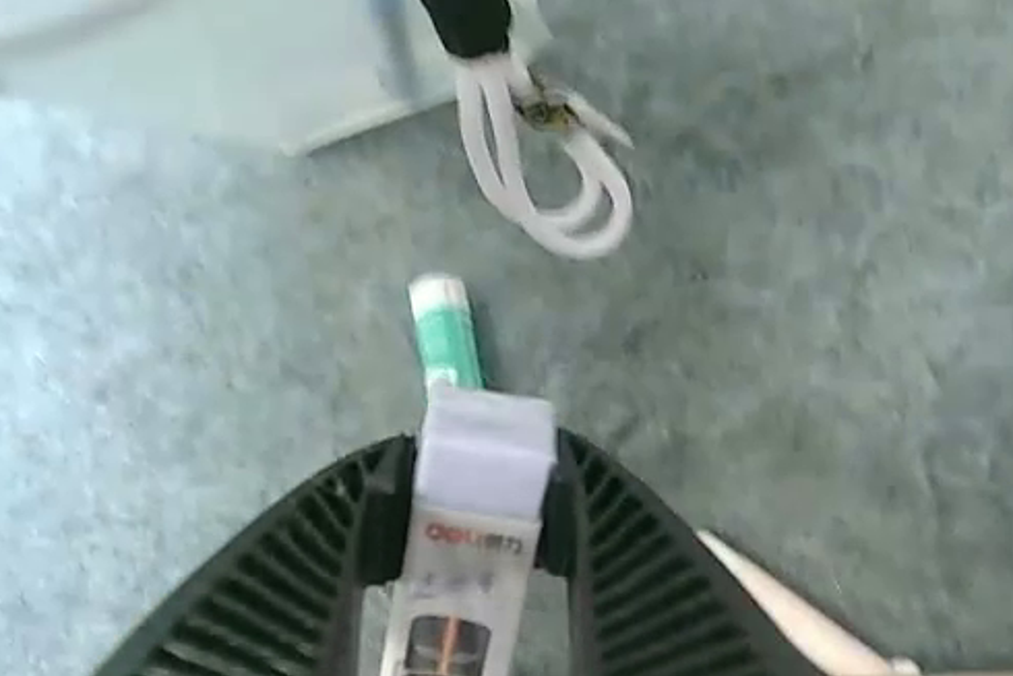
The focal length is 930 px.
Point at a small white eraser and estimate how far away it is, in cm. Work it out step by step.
Location: (459, 584)
Edges: (392, 592), (521, 614)
Span in the image = √((521 − 392)² + (614 − 592)²) = 131 px
Real span ≈ 1.8 cm
Distance from the camera = focal length × real span ÷ span in the image = 930 × 1.8 ÷ 131 = 12.8 cm
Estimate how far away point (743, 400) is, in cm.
29.5
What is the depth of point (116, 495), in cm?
35.0
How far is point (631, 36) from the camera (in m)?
0.363
